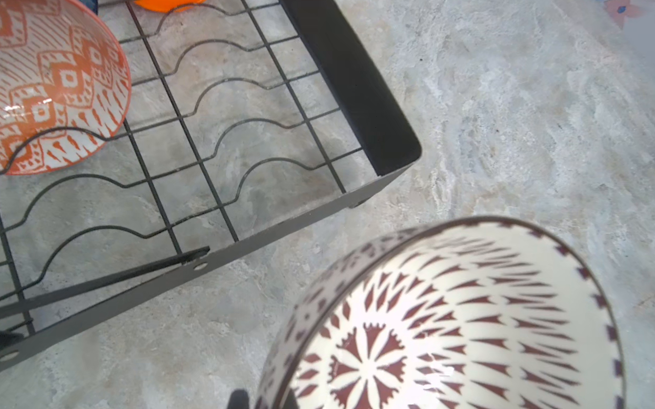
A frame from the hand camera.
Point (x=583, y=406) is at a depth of 12.9 centimeters.
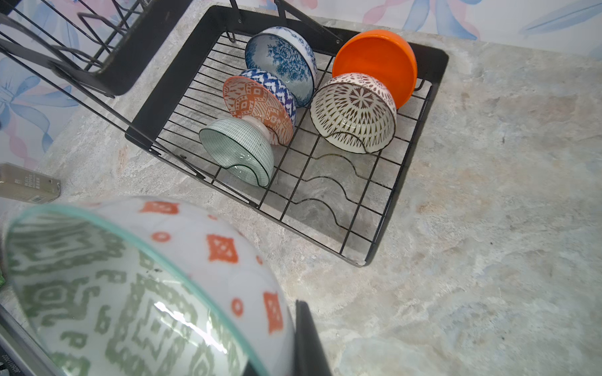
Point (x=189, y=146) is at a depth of 40.0 centimeters.
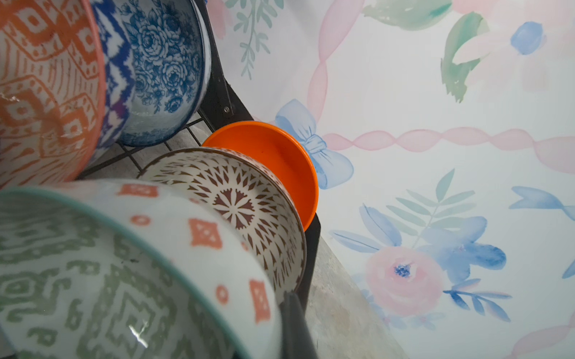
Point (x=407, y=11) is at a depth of 27.7 centimeters.
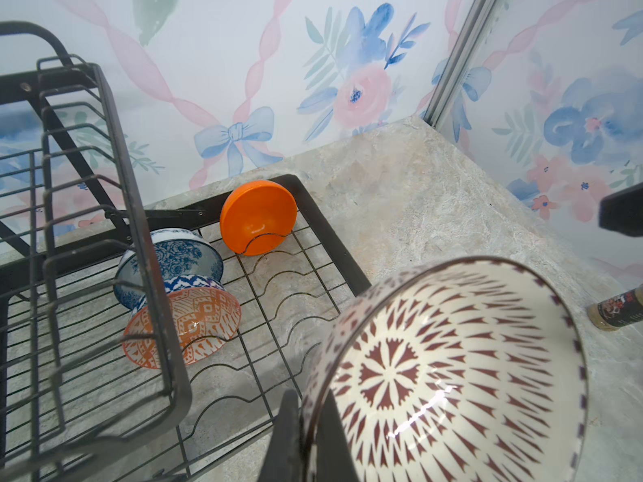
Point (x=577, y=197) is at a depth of 54.5 centimeters.
